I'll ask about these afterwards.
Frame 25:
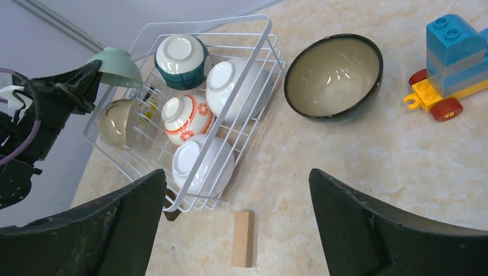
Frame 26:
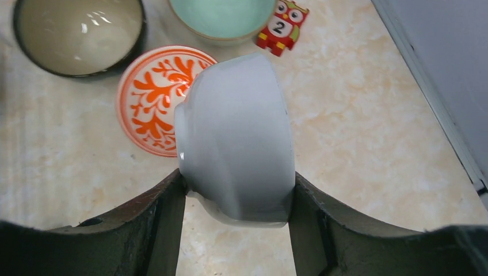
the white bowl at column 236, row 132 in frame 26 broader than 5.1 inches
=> No.
